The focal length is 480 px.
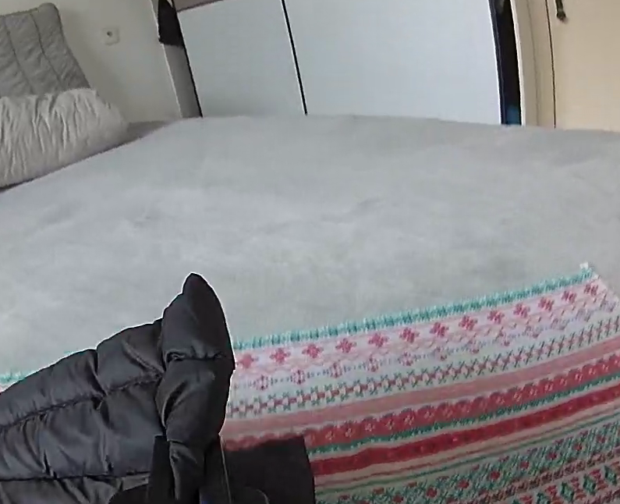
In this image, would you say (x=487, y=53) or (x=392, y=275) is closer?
(x=392, y=275)

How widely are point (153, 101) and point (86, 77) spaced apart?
408 millimetres

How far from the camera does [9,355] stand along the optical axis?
1.513ft

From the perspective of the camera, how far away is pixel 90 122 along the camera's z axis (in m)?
1.334

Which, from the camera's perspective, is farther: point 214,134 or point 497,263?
point 214,134

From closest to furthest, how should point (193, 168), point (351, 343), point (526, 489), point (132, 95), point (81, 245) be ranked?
point (526, 489) < point (351, 343) < point (81, 245) < point (193, 168) < point (132, 95)

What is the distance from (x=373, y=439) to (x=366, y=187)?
503mm

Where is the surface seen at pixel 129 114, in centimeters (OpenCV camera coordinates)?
(-84.2, -69.7, 218.5)

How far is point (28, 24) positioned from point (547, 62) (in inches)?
88.75

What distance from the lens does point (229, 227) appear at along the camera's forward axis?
0.691 metres

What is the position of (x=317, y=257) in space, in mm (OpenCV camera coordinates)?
(9, 6, 575)

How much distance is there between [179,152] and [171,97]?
55.46 inches

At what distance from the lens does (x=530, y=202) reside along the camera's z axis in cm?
64.1

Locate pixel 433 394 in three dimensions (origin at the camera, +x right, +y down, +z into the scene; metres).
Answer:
(0.097, 0.103, 0.348)

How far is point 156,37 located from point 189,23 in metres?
0.192

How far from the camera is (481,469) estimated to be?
27.8cm

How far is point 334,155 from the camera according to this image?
942mm

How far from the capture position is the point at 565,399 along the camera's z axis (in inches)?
12.51

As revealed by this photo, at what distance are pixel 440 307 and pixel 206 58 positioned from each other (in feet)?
7.268

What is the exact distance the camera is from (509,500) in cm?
25.2

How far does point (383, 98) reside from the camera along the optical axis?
193.9 centimetres

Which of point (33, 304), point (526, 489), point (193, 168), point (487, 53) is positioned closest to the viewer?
point (526, 489)

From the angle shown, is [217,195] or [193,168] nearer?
[217,195]
